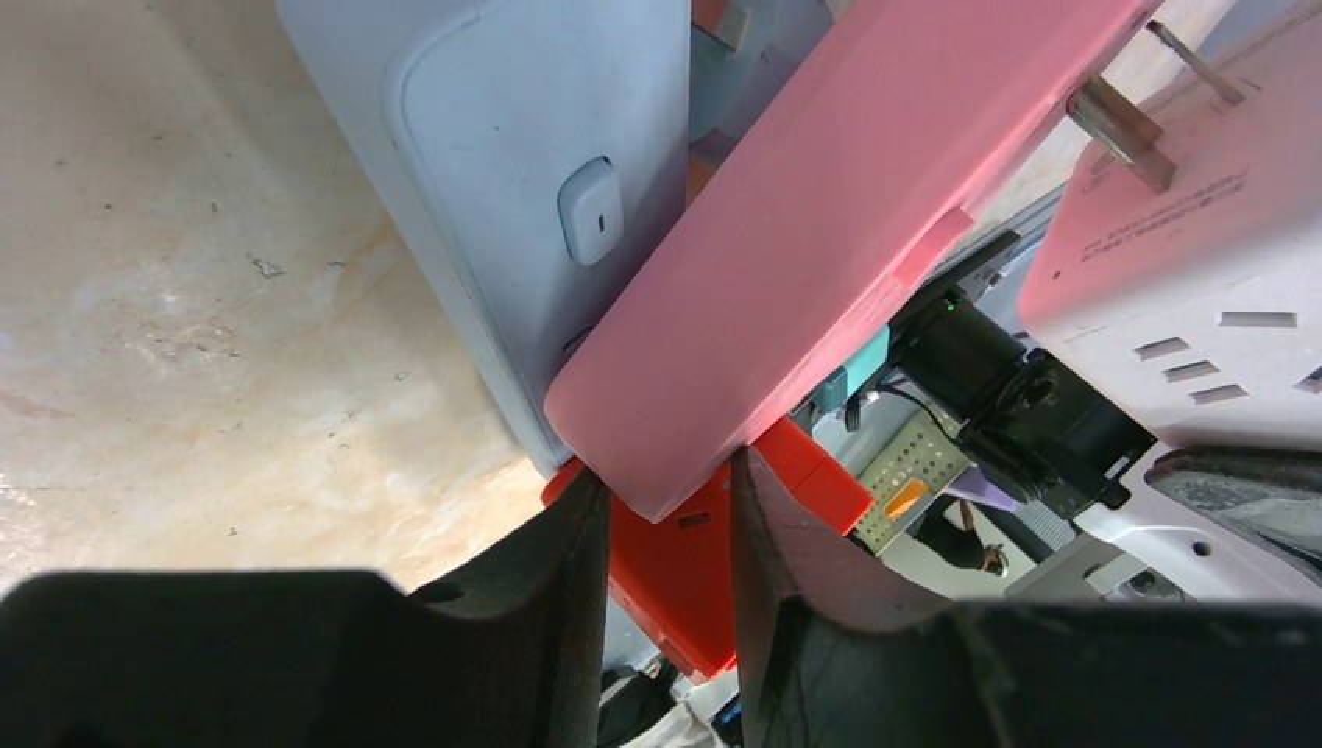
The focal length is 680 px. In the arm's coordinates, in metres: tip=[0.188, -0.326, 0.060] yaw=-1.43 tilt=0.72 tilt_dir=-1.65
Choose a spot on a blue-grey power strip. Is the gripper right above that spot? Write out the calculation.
Blue-grey power strip: pixel (515, 187)
Going straight down, the gripper lands at: (537, 315)
Error right in the picture ≈ -0.013 m
Error up in the picture ≈ 0.077 m
Picture right, in the arm's axes = (cos(yaw), sin(yaw)) = (cos(-1.43), sin(-1.43)) = (0.140, -0.990)
Picture up, in the arm's axes = (-sin(yaw), cos(yaw)) = (0.990, 0.140)
Move = error right * picture right + error up * picture up = -0.013 * (0.140, -0.990) + 0.077 * (0.990, 0.140) = (0.074, 0.024) m
Target = tip + move = (0.188, -0.326) + (0.074, 0.024) = (0.262, -0.302) m
Distance to move = sqrt(0.074^2 + 0.024^2) = 0.078 m
Lined up (within 0.02 m)? 0.078 >= 0.02, so no
